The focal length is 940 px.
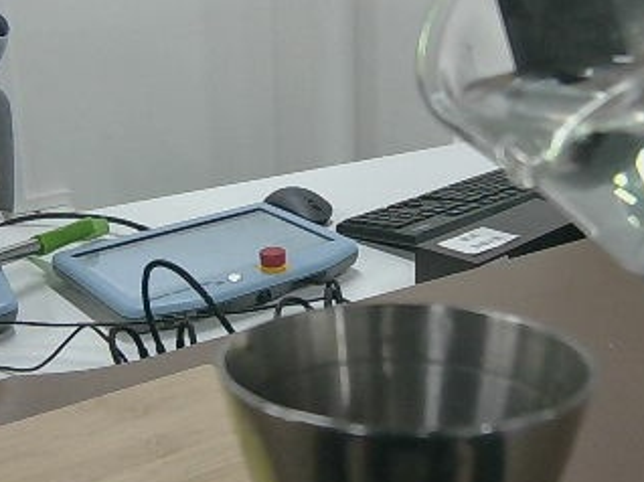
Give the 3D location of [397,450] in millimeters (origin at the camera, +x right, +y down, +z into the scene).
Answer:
(10, 27, 122)

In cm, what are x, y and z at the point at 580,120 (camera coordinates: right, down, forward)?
(4.0, -1.9, 14.7)

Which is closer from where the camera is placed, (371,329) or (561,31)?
(561,31)

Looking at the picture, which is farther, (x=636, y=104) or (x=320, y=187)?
(x=320, y=187)

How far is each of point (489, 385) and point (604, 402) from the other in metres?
0.455

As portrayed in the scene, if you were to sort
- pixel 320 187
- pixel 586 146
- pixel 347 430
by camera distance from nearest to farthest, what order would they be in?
pixel 347 430 → pixel 586 146 → pixel 320 187

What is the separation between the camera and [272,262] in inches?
39.98

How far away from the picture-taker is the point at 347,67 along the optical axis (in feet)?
8.649

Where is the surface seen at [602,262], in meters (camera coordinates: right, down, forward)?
(0.246, 0.018, 0.828)

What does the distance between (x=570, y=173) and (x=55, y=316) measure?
2.950 ft

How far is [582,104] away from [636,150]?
0.037 ft

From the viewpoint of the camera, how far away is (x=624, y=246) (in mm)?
159

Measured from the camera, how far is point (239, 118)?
286.8cm

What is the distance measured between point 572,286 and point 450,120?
2.105 ft

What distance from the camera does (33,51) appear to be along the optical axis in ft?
8.155

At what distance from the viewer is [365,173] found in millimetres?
1498

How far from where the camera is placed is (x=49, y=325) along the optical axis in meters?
0.921

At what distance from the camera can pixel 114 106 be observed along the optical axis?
264.7 centimetres

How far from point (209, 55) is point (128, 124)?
31.7cm

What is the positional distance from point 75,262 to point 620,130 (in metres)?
0.970

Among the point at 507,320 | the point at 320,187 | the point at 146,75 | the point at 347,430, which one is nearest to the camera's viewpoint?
the point at 347,430

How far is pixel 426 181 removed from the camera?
1.453 m
